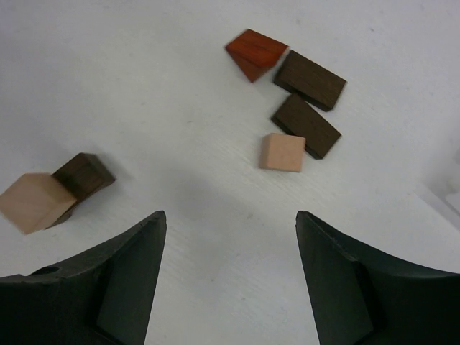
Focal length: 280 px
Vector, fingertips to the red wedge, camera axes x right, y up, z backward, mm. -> (17, 120, -80)
